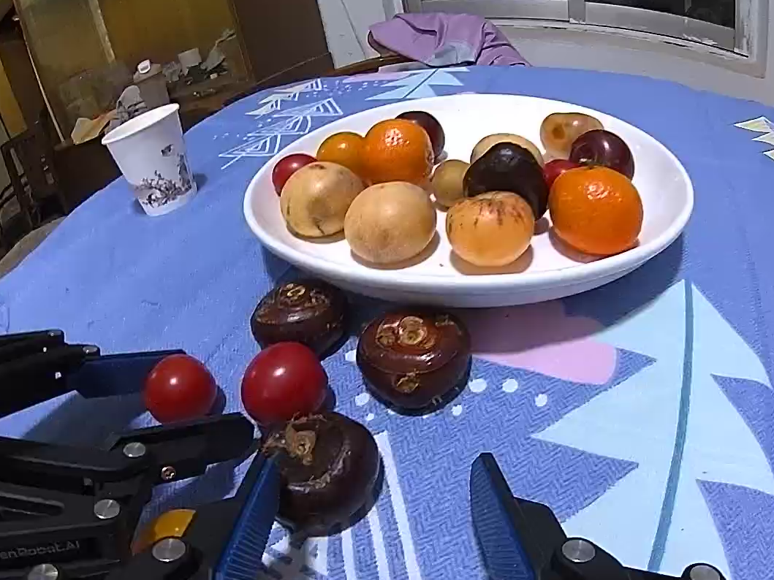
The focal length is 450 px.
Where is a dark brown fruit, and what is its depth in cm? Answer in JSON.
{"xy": [411, 354], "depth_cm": 15.6}
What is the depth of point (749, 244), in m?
0.195
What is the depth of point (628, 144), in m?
0.238
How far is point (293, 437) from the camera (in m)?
0.142
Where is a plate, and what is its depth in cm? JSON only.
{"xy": [529, 285], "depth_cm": 14.7}
